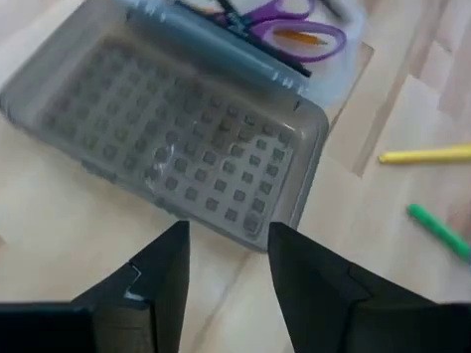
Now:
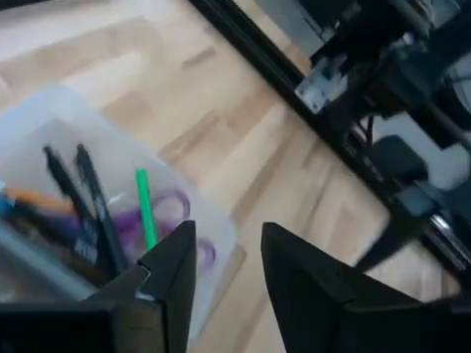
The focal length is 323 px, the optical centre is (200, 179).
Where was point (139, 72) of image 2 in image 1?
out of view
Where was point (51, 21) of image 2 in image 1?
out of view
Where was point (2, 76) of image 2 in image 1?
out of view
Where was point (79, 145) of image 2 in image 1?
out of view
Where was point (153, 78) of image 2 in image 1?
out of view
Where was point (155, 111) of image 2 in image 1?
out of view
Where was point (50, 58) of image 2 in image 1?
out of view
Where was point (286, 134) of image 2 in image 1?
out of view
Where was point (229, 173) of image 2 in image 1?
out of view
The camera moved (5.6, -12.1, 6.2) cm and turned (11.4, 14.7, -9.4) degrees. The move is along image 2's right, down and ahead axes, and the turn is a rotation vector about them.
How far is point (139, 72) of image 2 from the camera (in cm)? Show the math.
Same point in image 1: out of view, so can't triangulate
Depth ≈ 38.3 cm
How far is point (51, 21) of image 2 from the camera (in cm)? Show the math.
Same point in image 1: out of view, so can't triangulate
Depth ≈ 34.8 cm
